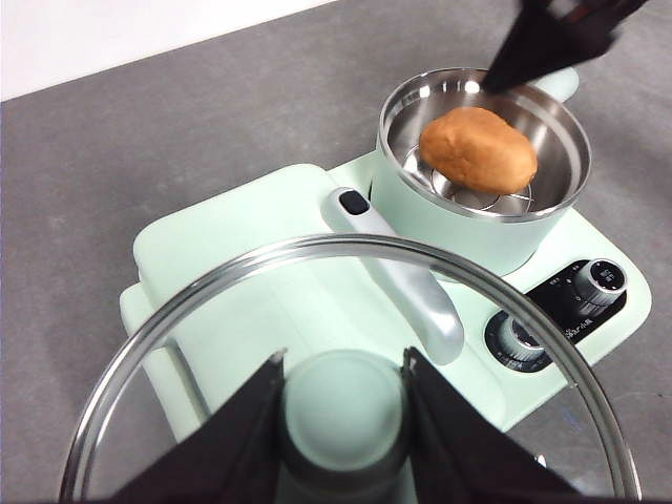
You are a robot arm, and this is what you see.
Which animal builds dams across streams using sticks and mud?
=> The beaver
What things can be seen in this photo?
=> A pale green cooking appliance, a metal-lined pot, a brown food-like item, a glass lid and gripper fingers
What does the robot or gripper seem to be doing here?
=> Handling a lid near a cooking appliance
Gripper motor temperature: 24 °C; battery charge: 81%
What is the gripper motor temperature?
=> The gripper motor temperature is 24 °C.
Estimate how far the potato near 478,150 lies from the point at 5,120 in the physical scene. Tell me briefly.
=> Straight-line distance, the point at 5,120 to the potato near 478,150: 511 millimetres.
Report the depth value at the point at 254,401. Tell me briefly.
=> The point at 254,401 is at a depth of 103 millimetres.
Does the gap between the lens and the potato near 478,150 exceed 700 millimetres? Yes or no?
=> no
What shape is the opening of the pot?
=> Round
